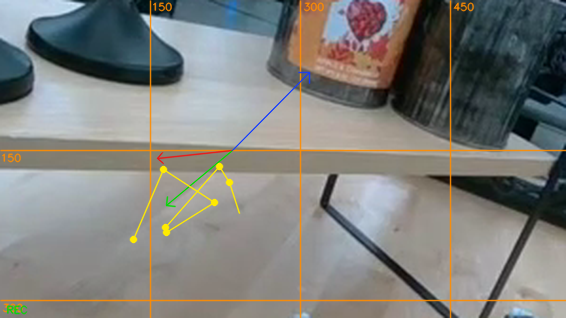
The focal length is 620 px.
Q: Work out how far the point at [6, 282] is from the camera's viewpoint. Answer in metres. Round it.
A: 0.36 m.
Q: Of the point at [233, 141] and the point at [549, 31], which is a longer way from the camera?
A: The point at [549, 31].
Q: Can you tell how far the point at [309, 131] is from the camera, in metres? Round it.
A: 0.29 m.
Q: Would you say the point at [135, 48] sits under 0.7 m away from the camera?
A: Yep.
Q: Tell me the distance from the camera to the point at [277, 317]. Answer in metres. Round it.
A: 0.39 m.
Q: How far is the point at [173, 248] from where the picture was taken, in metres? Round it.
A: 0.44 m.
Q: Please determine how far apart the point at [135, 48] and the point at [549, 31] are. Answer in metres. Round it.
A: 0.22 m.
